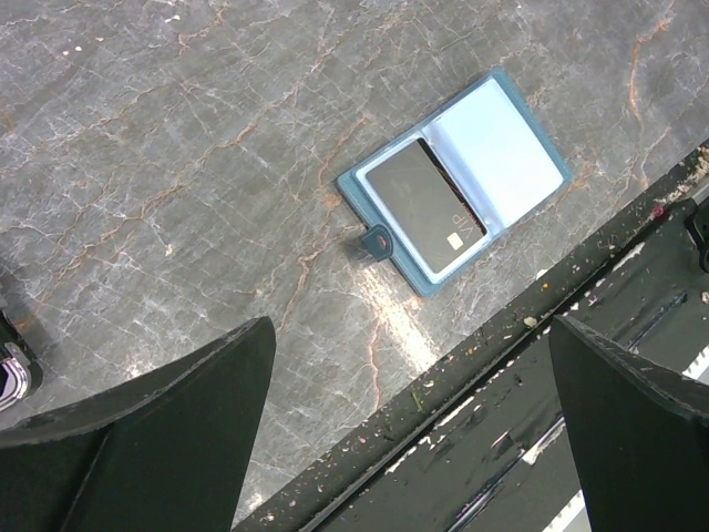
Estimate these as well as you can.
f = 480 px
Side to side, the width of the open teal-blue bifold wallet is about 101 mm.
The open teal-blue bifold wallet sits 356 mm from the camera.
